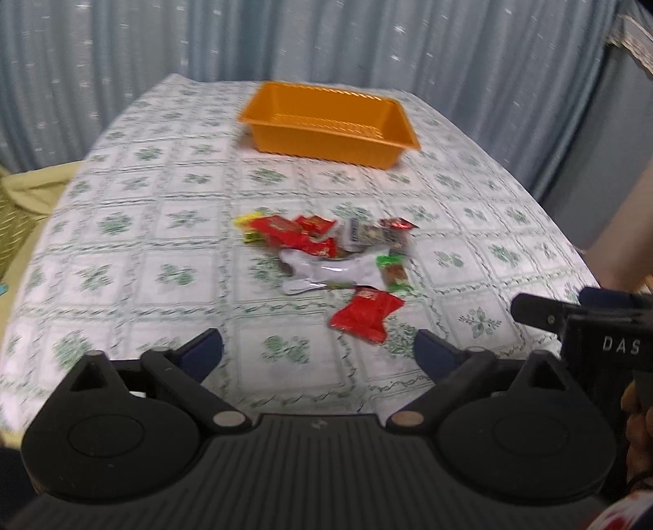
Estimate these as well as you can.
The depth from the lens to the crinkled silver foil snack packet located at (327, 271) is 287 millimeters.
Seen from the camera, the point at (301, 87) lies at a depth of 529 millimeters.
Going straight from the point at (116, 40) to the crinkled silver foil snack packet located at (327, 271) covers 936 millimeters.
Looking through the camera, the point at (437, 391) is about 70 millimeters away.
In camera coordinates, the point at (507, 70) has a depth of 841 millimeters.
